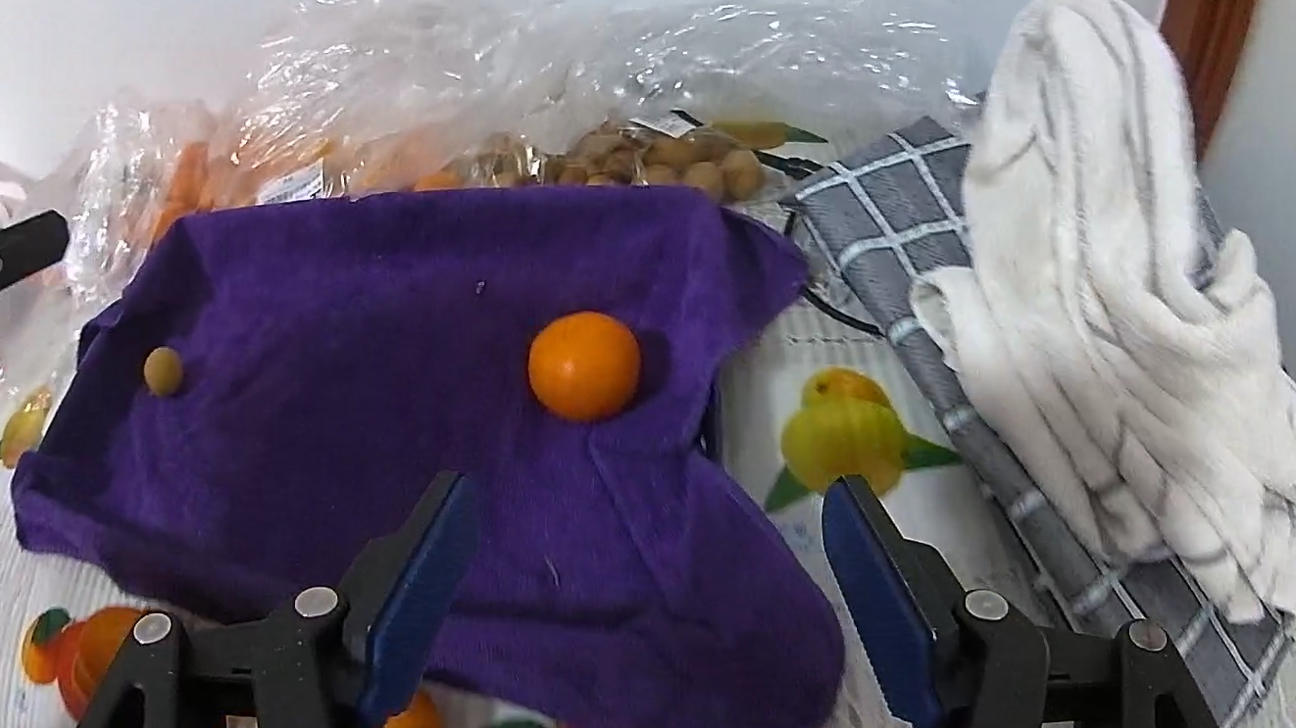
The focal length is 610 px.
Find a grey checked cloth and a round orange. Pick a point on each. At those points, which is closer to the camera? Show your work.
Grey checked cloth: pixel (883, 214), depth ~ 25.9 cm
Round orange: pixel (584, 360), depth ~ 21.4 cm
Depths: 21.4 < 25.9
Closer to the camera: round orange
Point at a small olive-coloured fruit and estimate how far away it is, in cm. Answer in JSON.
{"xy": [165, 368], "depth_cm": 23.6}
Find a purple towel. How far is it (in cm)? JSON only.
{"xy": [350, 346], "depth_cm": 26.4}
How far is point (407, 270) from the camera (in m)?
0.295
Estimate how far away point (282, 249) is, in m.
0.297
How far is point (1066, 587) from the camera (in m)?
0.156
